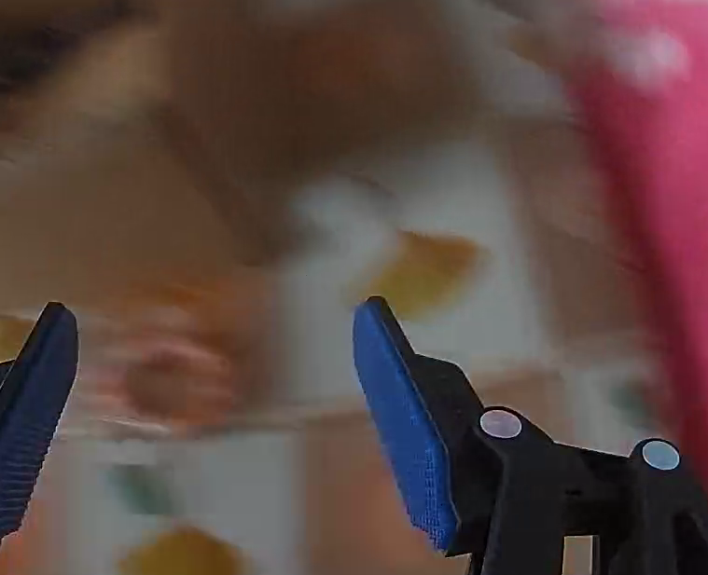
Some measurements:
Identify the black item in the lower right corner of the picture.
A gripper finger with a blue pad

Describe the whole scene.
Two gripper fingers with blue pads reach in over a blurry surface patterned with pale and brownish squares and yellow, orange and green shapes. A bright pink object runs along the right side, and blurry brown shapes fill the upper left.

Is the point at pixel (34, 83) less than 22 centimetres away from where the picture was taken? (yes/no)
no

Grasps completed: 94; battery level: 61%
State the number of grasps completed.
94 grasps

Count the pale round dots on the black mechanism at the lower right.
There are two pale round dots.

